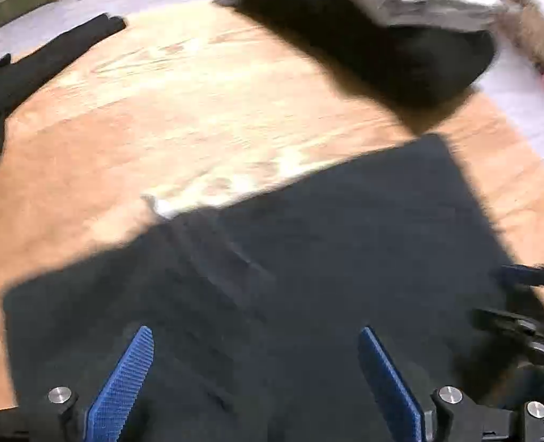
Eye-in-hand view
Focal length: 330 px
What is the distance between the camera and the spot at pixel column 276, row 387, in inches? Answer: around 8.6in
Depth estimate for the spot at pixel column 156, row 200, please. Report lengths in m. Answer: around 0.268m
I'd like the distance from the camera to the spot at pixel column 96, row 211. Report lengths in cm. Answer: around 25.3cm
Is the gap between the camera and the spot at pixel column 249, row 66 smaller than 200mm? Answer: no
